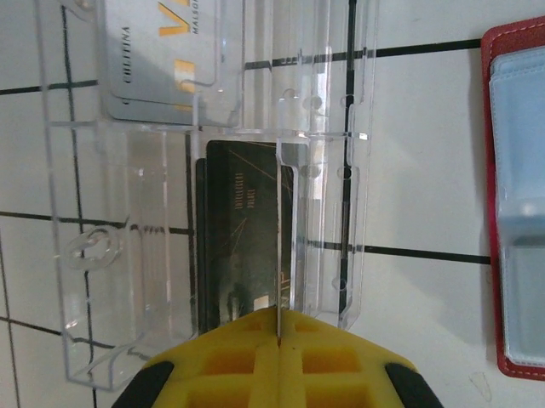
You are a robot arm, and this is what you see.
### What's the camera depth reading for pixel [232, 355]?
The camera is 7.2cm from pixel [232, 355].

### From this vantage point, how far off is pixel [328, 301]?
The camera is 19.1cm from pixel [328, 301].

### Please estimate how far pixel [123, 46] lies from pixel [492, 18].
About 15.3cm apart.

### Need depth of pixel [123, 46] from the camera.
Somewhere near 10.9cm.

